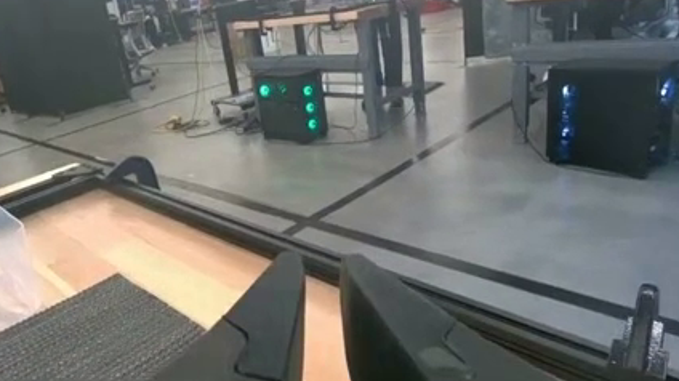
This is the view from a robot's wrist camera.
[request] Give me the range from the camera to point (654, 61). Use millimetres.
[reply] 2567
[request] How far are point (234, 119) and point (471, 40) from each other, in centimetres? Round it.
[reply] 197
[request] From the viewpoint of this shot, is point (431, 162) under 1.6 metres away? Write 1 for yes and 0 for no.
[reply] 0
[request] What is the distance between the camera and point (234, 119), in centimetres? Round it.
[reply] 414
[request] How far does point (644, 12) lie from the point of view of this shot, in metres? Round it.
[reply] 2.92
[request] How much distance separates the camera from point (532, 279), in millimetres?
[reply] 1878
